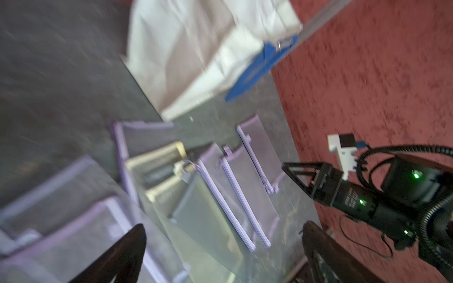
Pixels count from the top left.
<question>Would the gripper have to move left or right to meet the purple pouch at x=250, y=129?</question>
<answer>right</answer>
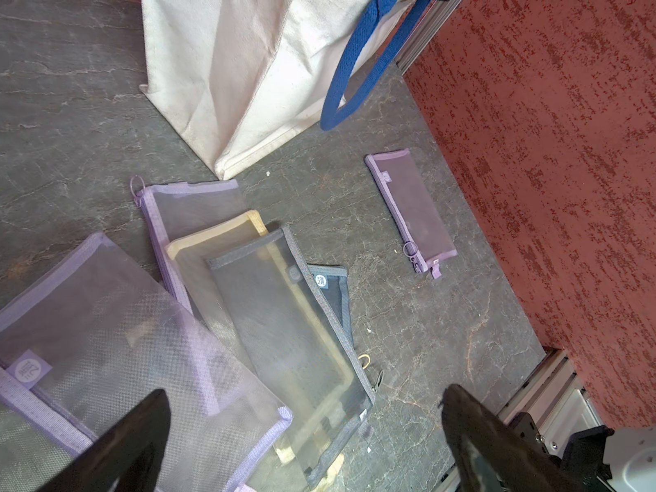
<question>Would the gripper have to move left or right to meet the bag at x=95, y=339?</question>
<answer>left</answer>
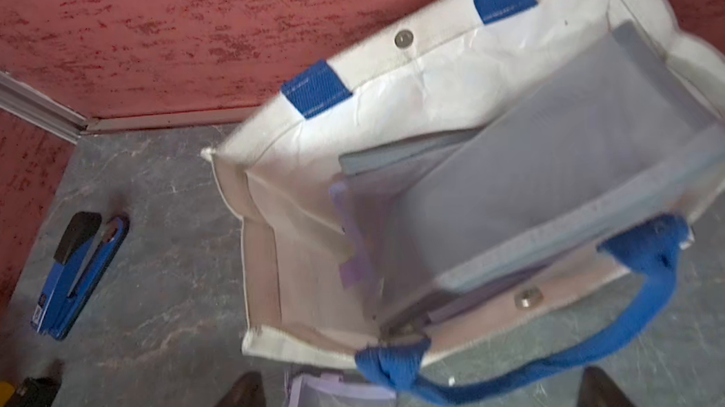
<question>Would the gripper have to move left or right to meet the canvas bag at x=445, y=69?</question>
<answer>right</answer>
